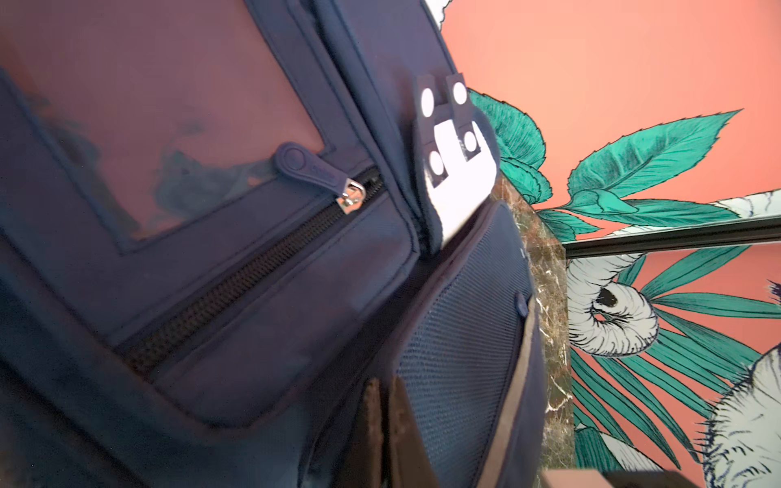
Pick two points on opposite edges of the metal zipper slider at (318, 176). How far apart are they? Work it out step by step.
Real span ≈ 4.2 cm
Endpoints: (277, 149), (362, 204)
Span in pixels = √((362 - 277)² + (204 - 149)²) = 101 px
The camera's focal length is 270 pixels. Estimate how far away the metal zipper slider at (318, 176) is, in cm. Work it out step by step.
Distance from the camera = focal length · real span / span in pixels = 270 · 4.2 / 101 = 11.2 cm
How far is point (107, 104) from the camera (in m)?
0.079
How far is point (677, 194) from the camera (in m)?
0.490
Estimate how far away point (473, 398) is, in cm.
14.6
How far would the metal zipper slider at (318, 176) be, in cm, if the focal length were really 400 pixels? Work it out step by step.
Distance from the camera = focal length · real span / span in pixels = 400 · 4.2 / 101 = 16.6 cm
